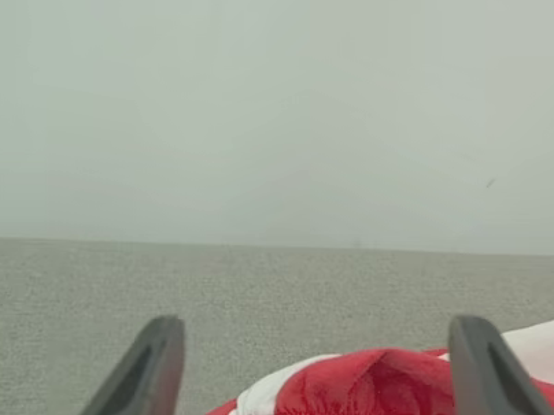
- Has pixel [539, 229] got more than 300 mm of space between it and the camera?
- Yes
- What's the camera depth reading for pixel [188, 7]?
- 527 mm
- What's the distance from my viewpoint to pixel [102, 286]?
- 362 mm
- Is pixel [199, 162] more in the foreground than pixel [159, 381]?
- No
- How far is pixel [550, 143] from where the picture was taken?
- 609 mm
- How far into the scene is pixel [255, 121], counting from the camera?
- 566 mm
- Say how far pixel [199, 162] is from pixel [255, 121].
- 58 mm
